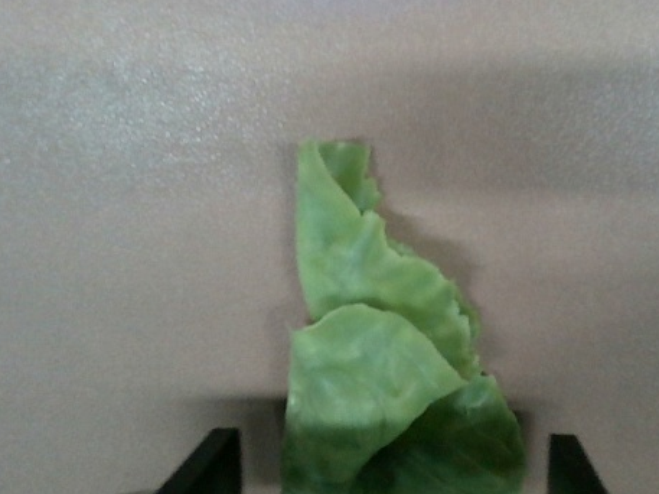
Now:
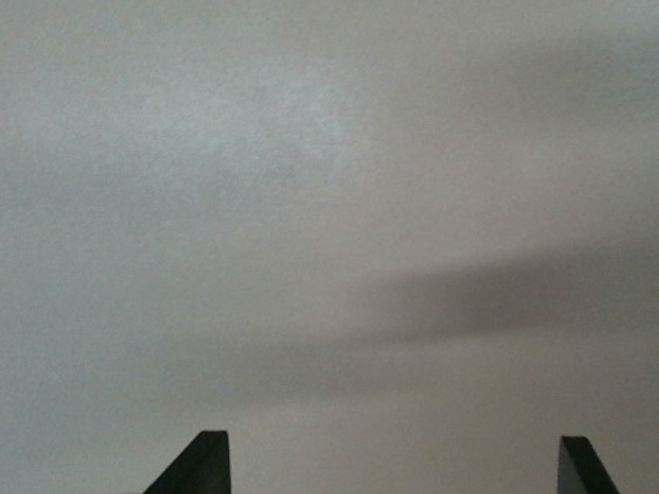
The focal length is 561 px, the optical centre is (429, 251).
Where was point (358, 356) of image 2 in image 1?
[49, 459]
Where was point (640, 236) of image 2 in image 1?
[518, 334]
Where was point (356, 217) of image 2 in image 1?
[58, 237]
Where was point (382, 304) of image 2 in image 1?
[95, 383]
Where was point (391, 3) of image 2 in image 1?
out of view
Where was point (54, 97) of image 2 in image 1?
out of view
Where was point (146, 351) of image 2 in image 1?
out of view
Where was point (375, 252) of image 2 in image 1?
[88, 298]
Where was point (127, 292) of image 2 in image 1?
out of view
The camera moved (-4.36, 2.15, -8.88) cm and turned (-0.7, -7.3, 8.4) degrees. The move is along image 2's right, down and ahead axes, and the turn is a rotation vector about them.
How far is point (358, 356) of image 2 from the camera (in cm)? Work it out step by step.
Match in image 1: (49, 459)
Lens distortion: small
Without the rotation = (49, 459) rotated by (0.7, 7.3, -8.4) degrees = (177, 482)
Disparity in x = 177 - 358 = -181 px
Pixels from centre = 177 - 429 = -252 px
Depth = (focal length · move right - pixels from centre · move ahead) / disparity = (561 · (-4.36) - (-252) · (-8.88)) / (-181) = (-2445.96 - 2237.76) / (-181) = -4683.72 / (-181) = 25.9 cm
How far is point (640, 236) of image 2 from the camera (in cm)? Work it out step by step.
Match in image 1: (518, 334)
Lens distortion: small
Without the rotation = (518, 334) rotated by (0.7, 7.3, -8.4) degrees = (604, 310)
Disparity in y = 310 - 236 = 74 px
Pixels from centre = 310 - 251 = 59 px
Depth = (focal length · move down - pixels from centre · move ahead) / disparity = (561 · 2.15 - 59 · (-8.88)) / 74 = (1206.15 - (-523.92)) / 74 = 1730.07 / 74 = 23.4 cm
